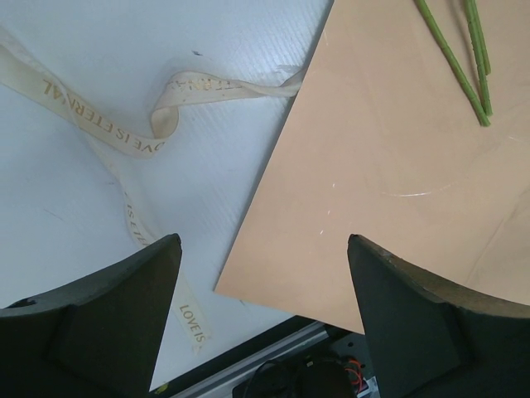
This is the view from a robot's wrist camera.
For the next grasp on the cream ribbon, shift left or shift right?
[A] left
[B] right
[A] left
How far ahead of the fingertips, along the approach axis, is the cream ribbon?
[A] 26 cm
[B] 14 cm
[B] 14 cm
